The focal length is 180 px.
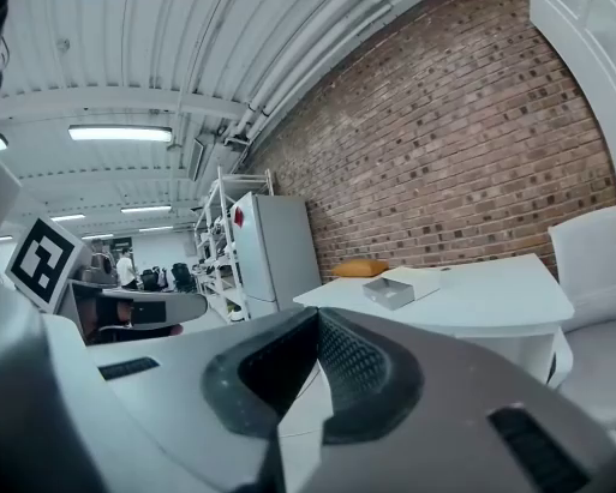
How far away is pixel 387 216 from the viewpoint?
115.0cm

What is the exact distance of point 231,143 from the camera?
216.3cm

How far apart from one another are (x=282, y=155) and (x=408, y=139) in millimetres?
1426

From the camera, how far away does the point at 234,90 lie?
1.578m

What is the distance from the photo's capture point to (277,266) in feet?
4.618

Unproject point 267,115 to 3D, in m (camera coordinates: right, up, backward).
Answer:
(-0.464, 1.414, -1.653)

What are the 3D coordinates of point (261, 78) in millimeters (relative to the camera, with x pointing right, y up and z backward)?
(-545, 1826, -1472)

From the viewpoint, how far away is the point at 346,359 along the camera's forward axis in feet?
0.268

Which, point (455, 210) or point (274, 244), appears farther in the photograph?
point (274, 244)

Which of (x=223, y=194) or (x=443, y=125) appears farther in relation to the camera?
(x=223, y=194)

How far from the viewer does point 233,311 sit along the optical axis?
237.2 cm

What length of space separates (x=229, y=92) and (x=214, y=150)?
34.38 inches

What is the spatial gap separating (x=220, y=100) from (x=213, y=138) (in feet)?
2.131

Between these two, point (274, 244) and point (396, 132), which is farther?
point (274, 244)

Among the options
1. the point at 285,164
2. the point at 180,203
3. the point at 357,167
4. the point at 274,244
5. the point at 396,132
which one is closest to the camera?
the point at 396,132

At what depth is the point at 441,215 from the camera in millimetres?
884

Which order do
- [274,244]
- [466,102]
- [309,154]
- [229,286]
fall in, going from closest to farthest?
[466,102], [274,244], [309,154], [229,286]

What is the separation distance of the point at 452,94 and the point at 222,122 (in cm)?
267.2

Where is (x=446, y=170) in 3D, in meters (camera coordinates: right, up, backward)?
(0.775, 0.404, -0.801)

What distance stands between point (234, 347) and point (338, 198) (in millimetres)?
1469

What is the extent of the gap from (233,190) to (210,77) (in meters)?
1.340

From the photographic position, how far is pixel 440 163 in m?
0.816

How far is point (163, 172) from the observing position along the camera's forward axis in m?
2.904
